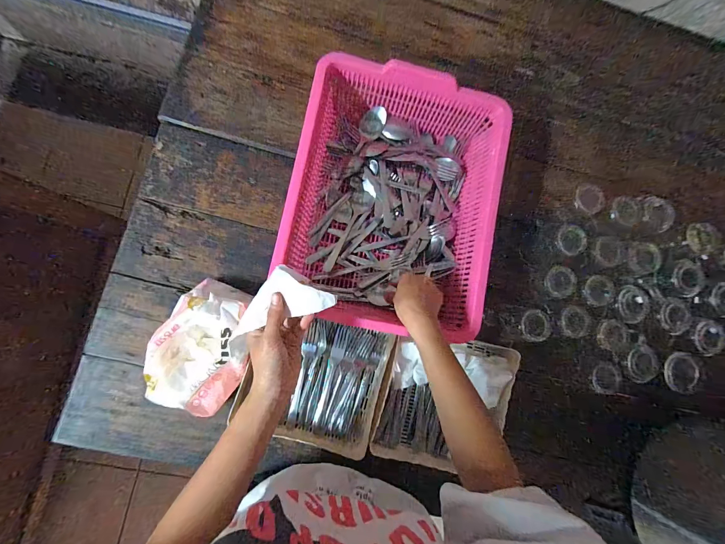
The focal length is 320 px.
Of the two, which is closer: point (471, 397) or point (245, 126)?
point (471, 397)

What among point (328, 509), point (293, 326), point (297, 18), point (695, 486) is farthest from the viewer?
point (297, 18)

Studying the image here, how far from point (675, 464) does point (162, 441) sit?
0.79 m

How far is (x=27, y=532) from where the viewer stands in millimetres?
918

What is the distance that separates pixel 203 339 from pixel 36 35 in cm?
182.7

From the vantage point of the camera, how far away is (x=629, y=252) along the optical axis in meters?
0.55

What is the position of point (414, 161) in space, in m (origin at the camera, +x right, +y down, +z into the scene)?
(0.093, -0.198, 0.576)

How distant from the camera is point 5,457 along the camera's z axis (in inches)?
32.85

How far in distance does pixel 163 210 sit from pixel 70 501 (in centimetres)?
111.8

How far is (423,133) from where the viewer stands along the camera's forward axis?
0.58 m

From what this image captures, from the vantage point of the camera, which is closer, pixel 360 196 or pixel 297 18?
pixel 360 196

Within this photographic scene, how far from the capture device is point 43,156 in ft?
4.36

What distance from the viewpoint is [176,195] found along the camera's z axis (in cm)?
56.3

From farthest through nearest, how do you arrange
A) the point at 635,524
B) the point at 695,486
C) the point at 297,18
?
the point at 297,18, the point at 635,524, the point at 695,486

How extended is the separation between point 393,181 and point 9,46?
1.94 meters

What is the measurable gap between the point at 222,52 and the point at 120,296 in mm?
475

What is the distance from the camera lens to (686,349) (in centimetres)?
55.7

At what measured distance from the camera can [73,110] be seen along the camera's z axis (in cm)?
151.7

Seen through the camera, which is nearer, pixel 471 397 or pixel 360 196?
pixel 471 397

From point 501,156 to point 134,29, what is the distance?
157.6cm

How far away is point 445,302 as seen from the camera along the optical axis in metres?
0.56

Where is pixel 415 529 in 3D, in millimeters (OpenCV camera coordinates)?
(46, 222, 277)

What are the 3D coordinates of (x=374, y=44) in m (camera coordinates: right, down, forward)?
(0.024, -0.459, 0.649)
